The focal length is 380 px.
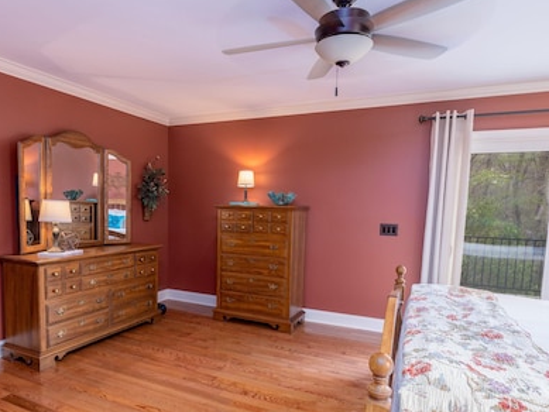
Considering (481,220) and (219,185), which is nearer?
(481,220)

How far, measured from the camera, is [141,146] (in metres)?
4.60

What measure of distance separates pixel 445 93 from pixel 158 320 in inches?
148

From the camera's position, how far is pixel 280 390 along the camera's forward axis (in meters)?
2.69

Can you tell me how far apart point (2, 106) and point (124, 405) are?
8.52 ft

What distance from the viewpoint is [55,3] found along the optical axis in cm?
215

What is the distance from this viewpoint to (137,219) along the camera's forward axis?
4.56 metres

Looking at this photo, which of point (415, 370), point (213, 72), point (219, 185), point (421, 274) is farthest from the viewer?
point (219, 185)

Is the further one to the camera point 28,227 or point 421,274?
point 421,274

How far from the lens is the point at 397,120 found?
4.12 meters

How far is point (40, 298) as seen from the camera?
8.89 feet

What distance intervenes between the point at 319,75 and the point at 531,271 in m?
2.85

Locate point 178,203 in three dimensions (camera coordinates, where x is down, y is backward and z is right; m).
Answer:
(-0.02, -5.06, -1.33)

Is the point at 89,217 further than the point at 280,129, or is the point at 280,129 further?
the point at 280,129

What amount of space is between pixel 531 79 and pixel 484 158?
73 cm

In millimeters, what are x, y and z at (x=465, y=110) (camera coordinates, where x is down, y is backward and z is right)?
(-878, -3919, 1772)

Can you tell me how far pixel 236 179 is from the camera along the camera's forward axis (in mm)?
4778

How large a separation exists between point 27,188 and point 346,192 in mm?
3148

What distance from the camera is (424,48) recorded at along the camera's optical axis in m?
2.23

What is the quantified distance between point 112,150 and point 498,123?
12.6 ft

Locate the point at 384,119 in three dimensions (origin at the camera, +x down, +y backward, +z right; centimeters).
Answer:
(-87, -416, 110)

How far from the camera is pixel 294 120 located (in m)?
4.49

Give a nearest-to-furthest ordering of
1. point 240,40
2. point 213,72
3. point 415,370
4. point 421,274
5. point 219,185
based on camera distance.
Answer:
point 415,370, point 240,40, point 213,72, point 421,274, point 219,185
